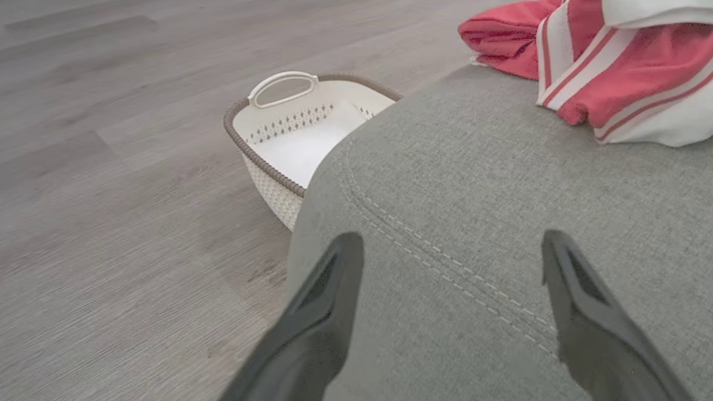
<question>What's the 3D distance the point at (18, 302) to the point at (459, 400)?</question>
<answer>0.672m.</answer>
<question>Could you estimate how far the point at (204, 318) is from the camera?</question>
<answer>0.618m.</answer>
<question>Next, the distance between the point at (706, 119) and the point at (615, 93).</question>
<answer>0.047m.</answer>
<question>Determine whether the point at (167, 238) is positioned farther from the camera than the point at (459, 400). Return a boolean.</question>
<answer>True</answer>
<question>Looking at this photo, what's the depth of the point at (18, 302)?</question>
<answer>0.663m.</answer>
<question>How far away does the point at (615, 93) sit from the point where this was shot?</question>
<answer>0.198m.</answer>
